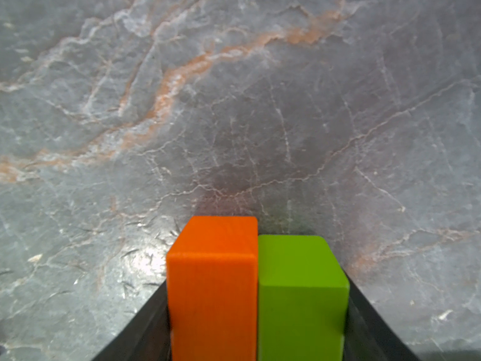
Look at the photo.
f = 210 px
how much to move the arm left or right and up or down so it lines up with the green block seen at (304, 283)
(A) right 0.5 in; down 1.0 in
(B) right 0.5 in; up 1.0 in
(B) right 0.5 in; up 1.0 in
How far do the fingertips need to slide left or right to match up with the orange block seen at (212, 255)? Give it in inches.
Left 0.7 in.
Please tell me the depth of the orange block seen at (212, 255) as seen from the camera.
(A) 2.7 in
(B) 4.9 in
(A) 2.7 in
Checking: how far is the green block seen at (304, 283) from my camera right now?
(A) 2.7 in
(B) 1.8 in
(A) 2.7 in
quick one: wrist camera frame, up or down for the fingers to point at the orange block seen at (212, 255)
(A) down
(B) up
(B) up
